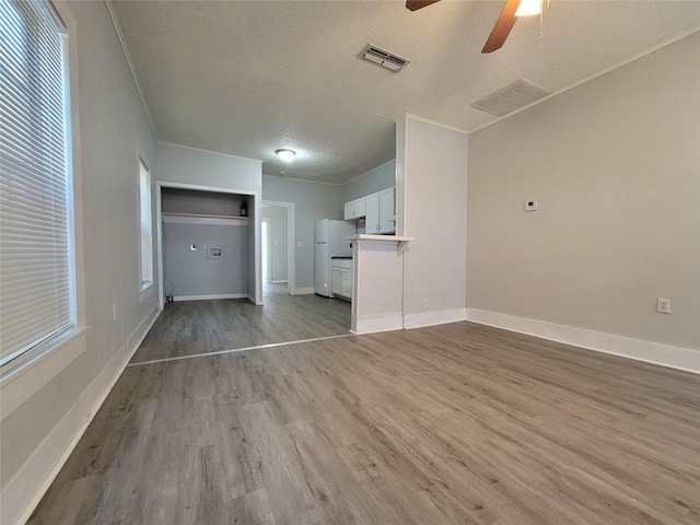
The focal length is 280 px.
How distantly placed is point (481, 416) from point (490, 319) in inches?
90.6

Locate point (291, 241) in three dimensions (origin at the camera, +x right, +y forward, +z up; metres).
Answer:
(-1.30, 6.10, 0.47)

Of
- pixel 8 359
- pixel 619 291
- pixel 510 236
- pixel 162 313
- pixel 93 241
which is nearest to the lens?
pixel 8 359

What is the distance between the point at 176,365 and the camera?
2209mm

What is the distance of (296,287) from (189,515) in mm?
5363

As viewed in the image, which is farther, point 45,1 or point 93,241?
point 93,241

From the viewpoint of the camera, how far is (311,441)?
1.33 metres

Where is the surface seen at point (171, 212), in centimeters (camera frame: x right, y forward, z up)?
(-335, 515, 93)

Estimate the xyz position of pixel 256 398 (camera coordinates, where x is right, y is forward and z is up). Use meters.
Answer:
(-0.59, 1.72, -0.85)

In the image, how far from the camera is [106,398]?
5.52 ft

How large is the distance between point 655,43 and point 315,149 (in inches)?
146

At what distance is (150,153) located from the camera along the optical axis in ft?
11.8

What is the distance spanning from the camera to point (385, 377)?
203 centimetres

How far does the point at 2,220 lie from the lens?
35.3 inches

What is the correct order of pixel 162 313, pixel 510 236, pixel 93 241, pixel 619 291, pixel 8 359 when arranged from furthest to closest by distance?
pixel 162 313, pixel 510 236, pixel 619 291, pixel 93 241, pixel 8 359

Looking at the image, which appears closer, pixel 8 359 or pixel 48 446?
pixel 8 359

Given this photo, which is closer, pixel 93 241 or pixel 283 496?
pixel 283 496

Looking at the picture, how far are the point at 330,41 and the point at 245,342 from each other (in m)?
2.79

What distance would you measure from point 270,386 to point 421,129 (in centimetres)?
329

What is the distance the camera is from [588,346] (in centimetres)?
266

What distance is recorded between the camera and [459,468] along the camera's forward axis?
3.82 feet

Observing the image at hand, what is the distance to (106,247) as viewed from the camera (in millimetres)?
1770

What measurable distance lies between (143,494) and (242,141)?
409cm
